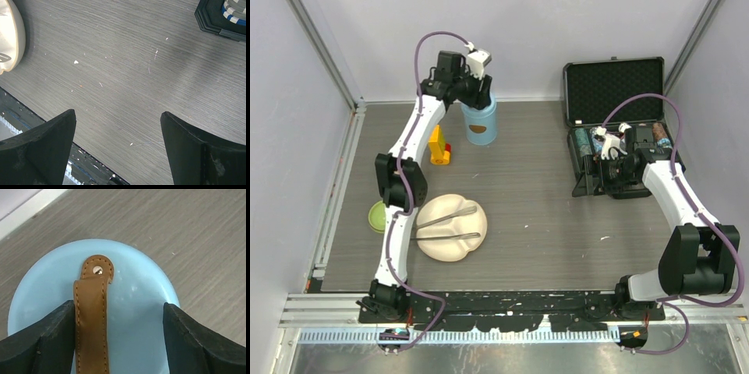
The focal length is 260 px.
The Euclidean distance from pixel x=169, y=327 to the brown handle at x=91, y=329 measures 4.7 centimeters.
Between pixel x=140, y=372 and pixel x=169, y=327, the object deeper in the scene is pixel x=140, y=372.
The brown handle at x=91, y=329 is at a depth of 14.8 centimeters.
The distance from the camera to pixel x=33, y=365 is 7.7 centimeters.
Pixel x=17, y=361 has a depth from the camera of 6.7 centimeters.
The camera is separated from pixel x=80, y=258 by 15.8 centimeters.
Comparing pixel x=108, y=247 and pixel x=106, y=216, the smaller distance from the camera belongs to pixel x=108, y=247.
